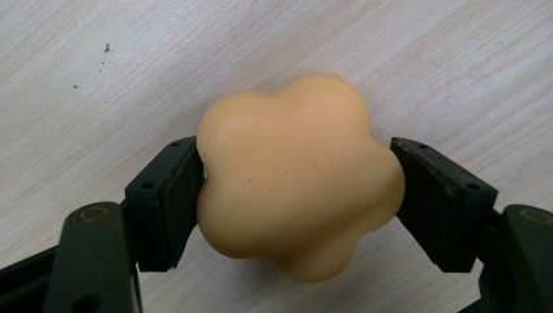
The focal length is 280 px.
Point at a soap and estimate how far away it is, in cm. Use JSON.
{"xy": [304, 187], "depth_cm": 7.8}
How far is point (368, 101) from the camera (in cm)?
10.9
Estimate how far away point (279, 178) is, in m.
0.078
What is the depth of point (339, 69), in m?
0.107
